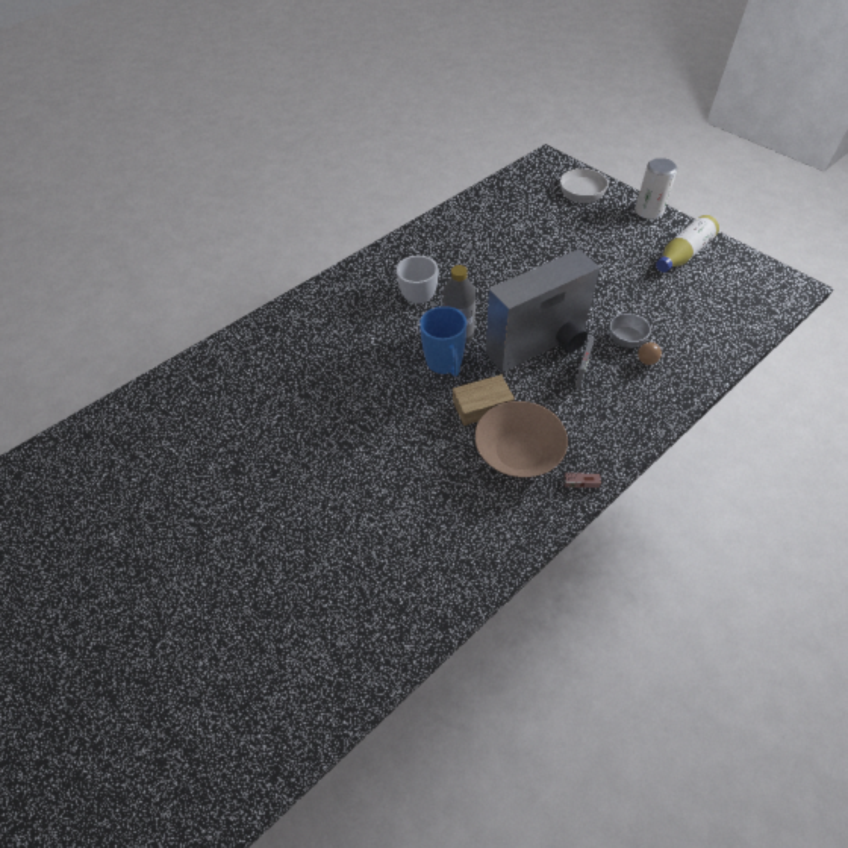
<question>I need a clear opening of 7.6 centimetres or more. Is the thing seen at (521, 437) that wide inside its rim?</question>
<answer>Yes</answer>
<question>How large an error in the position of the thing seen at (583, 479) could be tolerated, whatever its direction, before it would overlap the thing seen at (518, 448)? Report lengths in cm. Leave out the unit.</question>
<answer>2.6</answer>
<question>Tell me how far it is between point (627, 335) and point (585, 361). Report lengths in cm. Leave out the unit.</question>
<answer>16.6</answer>
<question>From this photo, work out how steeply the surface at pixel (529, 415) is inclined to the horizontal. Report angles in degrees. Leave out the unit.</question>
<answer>47</answer>
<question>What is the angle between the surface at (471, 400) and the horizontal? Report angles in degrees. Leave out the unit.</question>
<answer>0</answer>
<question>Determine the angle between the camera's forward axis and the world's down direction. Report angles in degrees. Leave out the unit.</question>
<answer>36</answer>
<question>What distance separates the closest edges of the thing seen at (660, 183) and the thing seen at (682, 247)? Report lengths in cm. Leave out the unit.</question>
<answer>8.2</answer>
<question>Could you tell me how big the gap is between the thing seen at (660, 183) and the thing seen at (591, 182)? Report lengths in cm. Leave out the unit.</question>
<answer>8.2</answer>
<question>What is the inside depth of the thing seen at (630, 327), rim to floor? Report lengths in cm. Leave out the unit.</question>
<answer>2.7</answer>
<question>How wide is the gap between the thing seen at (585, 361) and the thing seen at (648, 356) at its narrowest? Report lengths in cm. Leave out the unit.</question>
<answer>8.9</answer>
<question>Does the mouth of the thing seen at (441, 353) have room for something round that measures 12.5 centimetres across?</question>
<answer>No</answer>
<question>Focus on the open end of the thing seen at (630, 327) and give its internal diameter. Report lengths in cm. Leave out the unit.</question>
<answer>7.4</answer>
